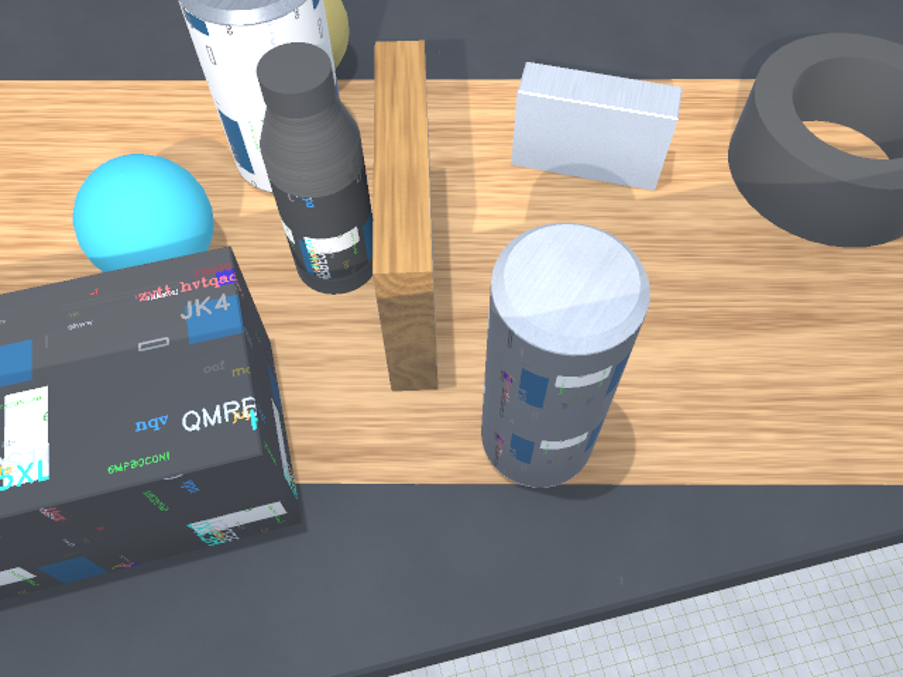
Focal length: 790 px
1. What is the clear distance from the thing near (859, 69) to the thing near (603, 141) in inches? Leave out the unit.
1.6
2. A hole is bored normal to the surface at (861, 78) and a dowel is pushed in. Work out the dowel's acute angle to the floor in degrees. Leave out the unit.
0
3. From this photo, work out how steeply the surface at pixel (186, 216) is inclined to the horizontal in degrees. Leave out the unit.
62
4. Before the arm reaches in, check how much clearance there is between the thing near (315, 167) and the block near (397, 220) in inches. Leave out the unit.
0.3
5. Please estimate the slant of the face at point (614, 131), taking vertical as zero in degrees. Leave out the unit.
0
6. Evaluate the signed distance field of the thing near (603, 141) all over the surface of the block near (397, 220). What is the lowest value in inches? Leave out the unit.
1.9
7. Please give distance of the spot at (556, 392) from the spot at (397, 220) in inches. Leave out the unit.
3.8
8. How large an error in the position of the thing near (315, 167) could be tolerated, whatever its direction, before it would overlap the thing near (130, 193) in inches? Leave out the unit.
1.5
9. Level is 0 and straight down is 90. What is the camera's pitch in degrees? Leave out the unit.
60
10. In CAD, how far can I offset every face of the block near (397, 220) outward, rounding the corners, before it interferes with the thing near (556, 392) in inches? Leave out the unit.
1.1
